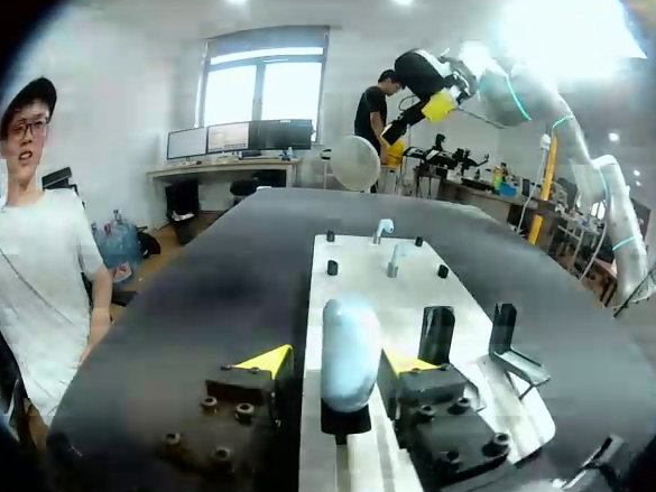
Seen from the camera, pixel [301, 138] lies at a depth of two hundred twenty-six centimetres.
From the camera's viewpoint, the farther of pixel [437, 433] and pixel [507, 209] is pixel [507, 209].
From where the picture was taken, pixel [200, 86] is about two hundred eighteen centimetres away.
